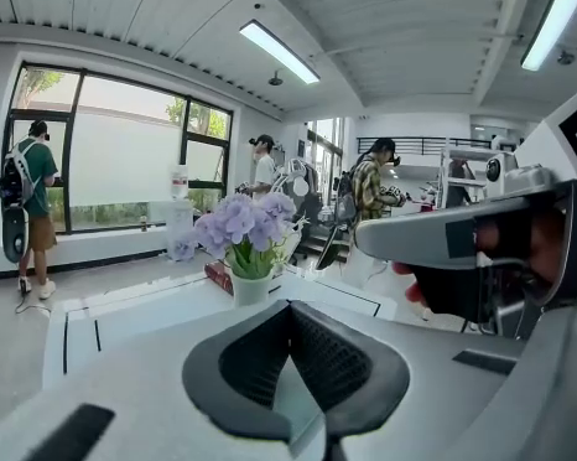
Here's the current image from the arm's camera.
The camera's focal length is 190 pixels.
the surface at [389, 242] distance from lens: 0.09 m.
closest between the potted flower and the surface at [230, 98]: The potted flower.
